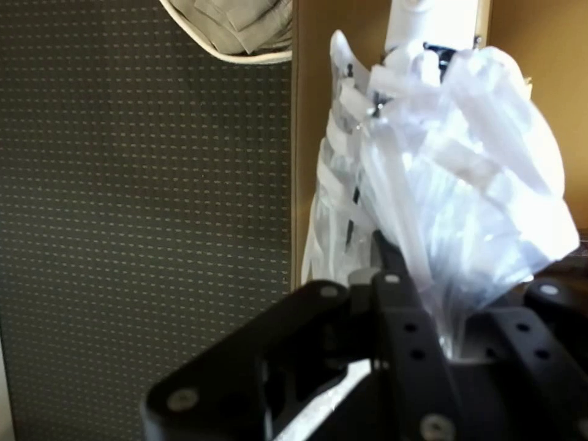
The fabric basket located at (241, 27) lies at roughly 630 mm from the camera.
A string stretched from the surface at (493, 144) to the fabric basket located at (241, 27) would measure 566 mm.
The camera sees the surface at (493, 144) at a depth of 136 mm.
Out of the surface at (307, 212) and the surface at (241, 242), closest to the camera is the surface at (307, 212).
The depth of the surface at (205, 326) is 1175 mm.
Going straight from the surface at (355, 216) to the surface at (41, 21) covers 1237 mm.
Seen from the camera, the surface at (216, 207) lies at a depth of 1086 mm.
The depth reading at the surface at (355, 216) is 158 mm.
